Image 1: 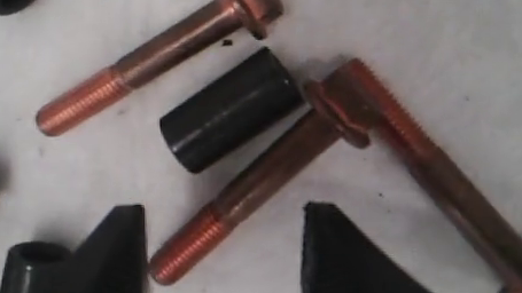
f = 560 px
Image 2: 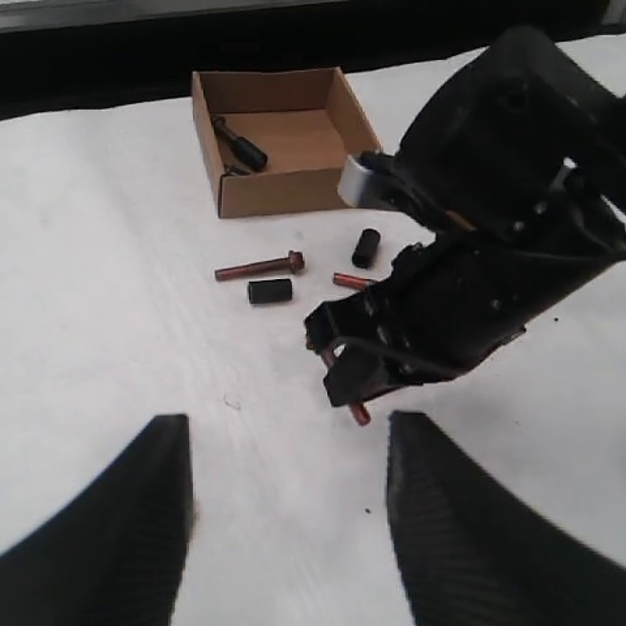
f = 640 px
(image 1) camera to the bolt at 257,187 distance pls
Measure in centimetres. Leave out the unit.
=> 14.3
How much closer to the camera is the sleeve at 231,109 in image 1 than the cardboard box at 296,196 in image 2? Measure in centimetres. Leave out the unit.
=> 41.4
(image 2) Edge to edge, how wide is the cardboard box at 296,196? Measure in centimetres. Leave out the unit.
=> 15.9
